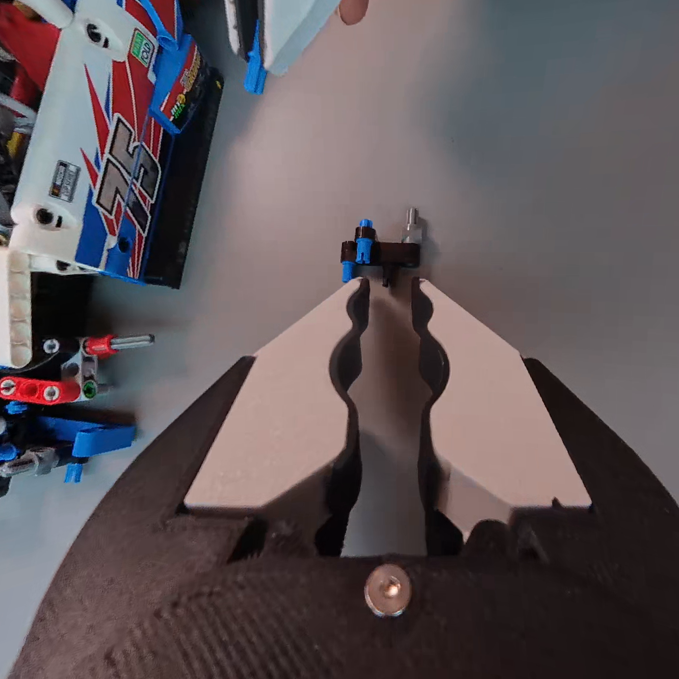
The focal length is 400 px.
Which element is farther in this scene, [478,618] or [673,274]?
[673,274]

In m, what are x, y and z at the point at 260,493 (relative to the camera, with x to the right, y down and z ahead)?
(-0.012, 0.025, 0.069)

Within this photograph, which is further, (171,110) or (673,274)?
(171,110)

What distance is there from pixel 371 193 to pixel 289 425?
0.115 meters

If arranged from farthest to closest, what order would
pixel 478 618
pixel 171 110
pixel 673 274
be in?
pixel 171 110
pixel 673 274
pixel 478 618

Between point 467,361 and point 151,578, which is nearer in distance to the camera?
point 151,578

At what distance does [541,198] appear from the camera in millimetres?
147

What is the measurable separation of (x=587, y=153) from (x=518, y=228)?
42mm

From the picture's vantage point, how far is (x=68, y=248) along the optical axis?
14.0cm

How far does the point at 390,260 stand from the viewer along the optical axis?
0.491 feet

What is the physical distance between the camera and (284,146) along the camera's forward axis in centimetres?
17.1

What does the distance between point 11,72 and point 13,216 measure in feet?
0.258

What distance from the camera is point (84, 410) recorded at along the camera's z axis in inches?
7.02

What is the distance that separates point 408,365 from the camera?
15.3cm

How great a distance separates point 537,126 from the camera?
0.490 ft

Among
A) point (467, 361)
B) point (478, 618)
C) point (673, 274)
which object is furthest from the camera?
point (673, 274)

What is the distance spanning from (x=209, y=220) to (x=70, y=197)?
4.9 centimetres

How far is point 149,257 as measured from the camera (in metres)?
0.173

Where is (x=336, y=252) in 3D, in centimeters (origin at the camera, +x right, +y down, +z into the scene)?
(0.1, -3.7, 16.3)

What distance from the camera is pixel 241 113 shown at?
17.6 cm

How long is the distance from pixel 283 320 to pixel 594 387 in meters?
0.124

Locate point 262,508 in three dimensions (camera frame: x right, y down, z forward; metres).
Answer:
(-0.011, 0.027, 0.067)

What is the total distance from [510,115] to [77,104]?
15.7cm
